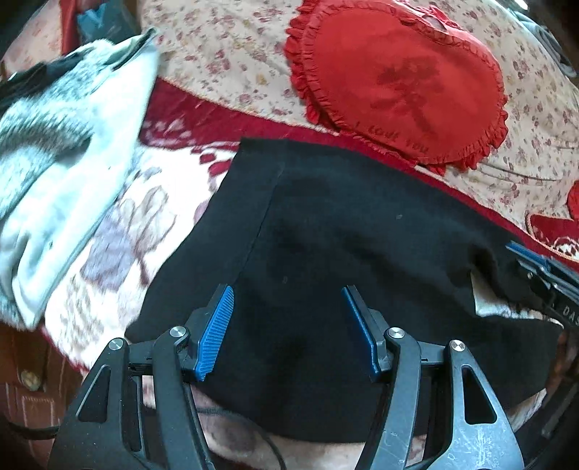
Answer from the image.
[request] How far is the red patterned blanket seen at (203, 123) from where the picture was taken? In millimeters, please. No need to be exact.
[reply] 293 millimeters.
[request] What's the range from the camera to the spot at pixel (265, 56)? In millimeters, please. No need to be exact.
[reply] 344 millimeters.
[request] How far off is the floral quilt seen at (224, 54) from whoever took this picture? In millimeters, please. No need to be exact.
[reply] 351 millimeters.
[request] How far back from the lens is the red heart-shaped cushion seen at (394, 83)? In millimeters, please. No need to be exact.
[reply] 244 millimeters.
[request] Hey, which is nearer the camera, the spot at pixel (219, 411) or the spot at pixel (385, 230)?
[reply] The spot at pixel (219, 411).
